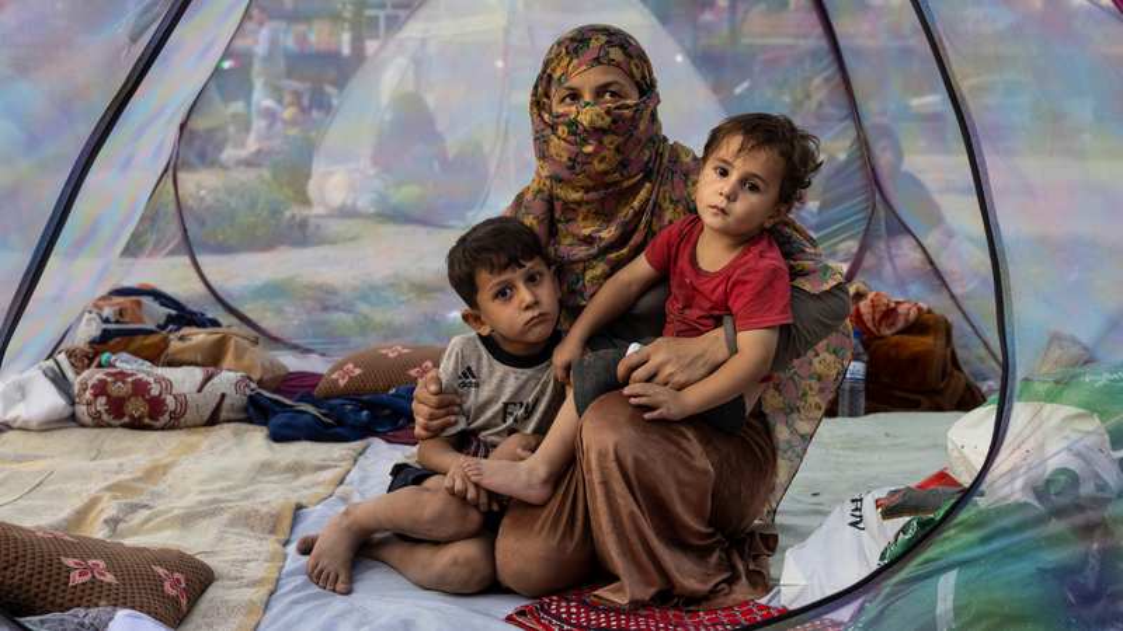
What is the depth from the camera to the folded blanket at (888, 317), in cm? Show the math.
Edge pixels: (849, 317), (928, 308)
Actual size parallel to the image plane ≈ 28.6 cm
Size in the image = √((928 - 849)² + (317 - 308)²) = 80 px
Focal length ≈ 880 px
Depth = focal length × actual size / size in the image = 880 × 28.6 / 80 = 314.6 cm
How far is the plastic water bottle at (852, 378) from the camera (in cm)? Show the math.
Edge pixels: (854, 328), (851, 416)
Actual size parallel to the image plane ≈ 29.9 cm
Size in the image = √((854 - 851)² + (416 - 328)²) = 88 px
Depth = focal length × actual size / size in the image = 880 × 29.9 / 88 = 299.0 cm
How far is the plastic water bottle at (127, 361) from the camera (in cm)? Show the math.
Edge pixels: (100, 362), (155, 366)
Actual size parallel to the image plane ≈ 18.3 cm
Size in the image = √((155 - 100)² + (366 - 362)²) = 55 px
Depth = focal length × actual size / size in the image = 880 × 18.3 / 55 = 292.8 cm
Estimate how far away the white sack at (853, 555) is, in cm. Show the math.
Edge pixels: (779, 596), (902, 488)
Actual size parallel to the image plane ≈ 29.1 cm
Size in the image = √((902 - 779)² + (596 - 488)²) = 164 px
Depth = focal length × actual size / size in the image = 880 × 29.1 / 164 = 156.1 cm
